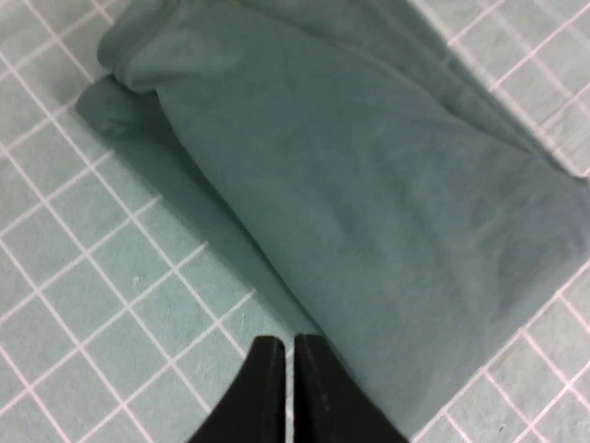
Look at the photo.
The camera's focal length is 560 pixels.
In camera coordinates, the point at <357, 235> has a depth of 14.1 in.
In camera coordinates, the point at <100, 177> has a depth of 15.6 in.
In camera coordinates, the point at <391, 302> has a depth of 13.8 in.
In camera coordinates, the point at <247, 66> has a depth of 15.4 in.
